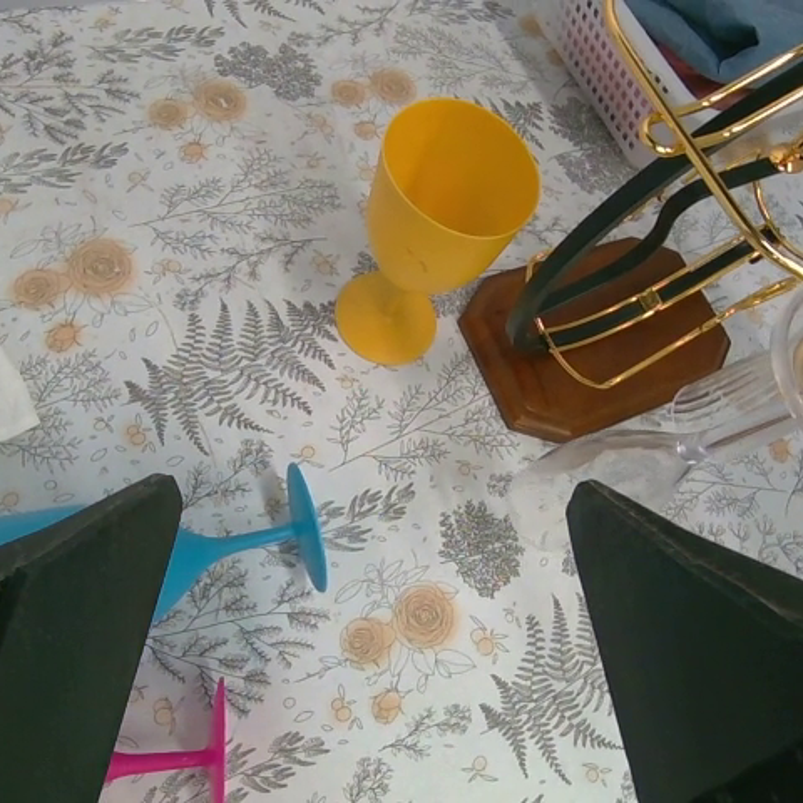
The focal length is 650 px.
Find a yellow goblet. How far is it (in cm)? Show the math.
Position in the image: (457, 184)
Edge pixels: (367, 216), (497, 254)
Size in pixels = sqrt((497 - 367)**2 + (254 - 216)**2) = 135 px
Real size ~ 7.2 cm
Distance = focal length * real size / size in pixels = 650 * 7.2 / 135 = 34.7 cm
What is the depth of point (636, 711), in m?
0.11
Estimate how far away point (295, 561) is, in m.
0.40
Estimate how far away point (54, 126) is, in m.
0.46
